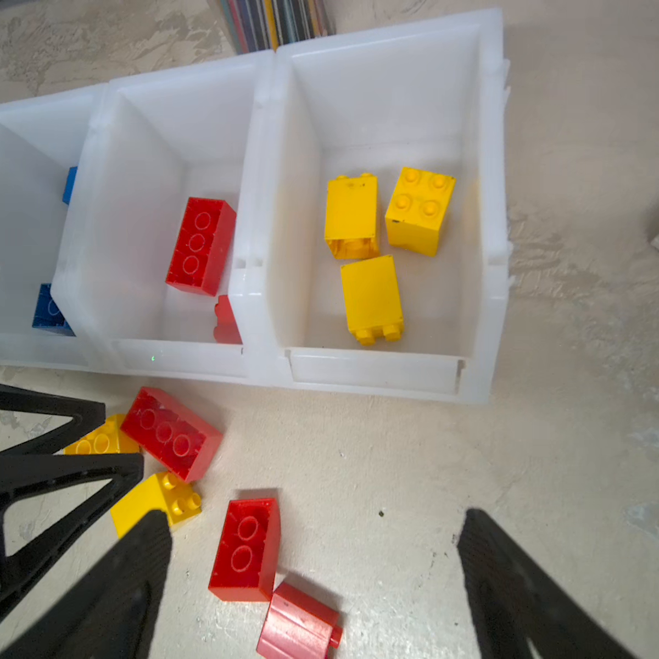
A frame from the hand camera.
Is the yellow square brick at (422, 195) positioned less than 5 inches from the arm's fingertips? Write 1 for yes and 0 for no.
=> 0
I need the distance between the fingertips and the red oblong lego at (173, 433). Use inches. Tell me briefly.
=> The red oblong lego at (173, 433) is 7.2 inches away.
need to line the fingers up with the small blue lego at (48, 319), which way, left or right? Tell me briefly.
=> left
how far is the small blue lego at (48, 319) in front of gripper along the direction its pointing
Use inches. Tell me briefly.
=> 7.3 inches more.
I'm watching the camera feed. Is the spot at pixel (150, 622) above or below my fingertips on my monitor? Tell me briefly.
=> In the image, the spot at pixel (150, 622) is below the fingertips.
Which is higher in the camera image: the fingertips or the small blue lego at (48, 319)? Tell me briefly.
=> In the camera image, the small blue lego at (48, 319) appears higher than the fingertips.
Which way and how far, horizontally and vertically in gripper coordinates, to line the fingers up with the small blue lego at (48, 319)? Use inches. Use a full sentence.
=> It's 7.6 inches left and 1.2 inches down in the gripper's frame.
